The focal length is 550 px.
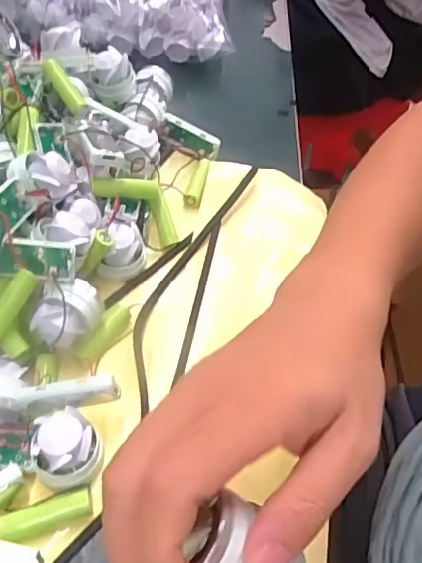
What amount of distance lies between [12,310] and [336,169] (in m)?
1.245

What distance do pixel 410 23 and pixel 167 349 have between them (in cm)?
77.2

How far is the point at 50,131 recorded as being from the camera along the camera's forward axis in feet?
1.319

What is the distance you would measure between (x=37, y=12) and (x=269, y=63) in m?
0.251

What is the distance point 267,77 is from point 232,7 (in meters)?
0.098

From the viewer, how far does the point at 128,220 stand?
0.403 meters

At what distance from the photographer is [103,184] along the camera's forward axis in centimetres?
40.0

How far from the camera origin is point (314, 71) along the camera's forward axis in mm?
962

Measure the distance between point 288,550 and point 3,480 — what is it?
17.1 centimetres

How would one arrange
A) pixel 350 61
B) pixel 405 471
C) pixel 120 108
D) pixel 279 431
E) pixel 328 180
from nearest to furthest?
pixel 279 431 < pixel 405 471 < pixel 120 108 < pixel 350 61 < pixel 328 180

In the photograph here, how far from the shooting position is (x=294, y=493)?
0.657 ft

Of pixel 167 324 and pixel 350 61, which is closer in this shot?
pixel 167 324

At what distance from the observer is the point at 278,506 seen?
0.651ft

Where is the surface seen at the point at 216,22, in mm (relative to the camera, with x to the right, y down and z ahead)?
(5, -260, 562)

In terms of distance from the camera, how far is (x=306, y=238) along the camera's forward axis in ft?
1.516

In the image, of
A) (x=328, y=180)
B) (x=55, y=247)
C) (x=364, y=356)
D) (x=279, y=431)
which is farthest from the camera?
(x=328, y=180)

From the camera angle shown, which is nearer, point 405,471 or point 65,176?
point 65,176

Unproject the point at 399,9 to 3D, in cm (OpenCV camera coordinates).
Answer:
(29.9, -43.1, 89.9)

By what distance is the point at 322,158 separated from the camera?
4.568 feet

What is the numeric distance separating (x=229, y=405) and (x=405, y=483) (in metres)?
0.307

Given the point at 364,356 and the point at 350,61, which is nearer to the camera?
the point at 364,356

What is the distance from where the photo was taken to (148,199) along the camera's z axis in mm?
415

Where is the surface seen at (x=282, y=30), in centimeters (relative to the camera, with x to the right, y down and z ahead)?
(8.3, -29.0, 65.0)
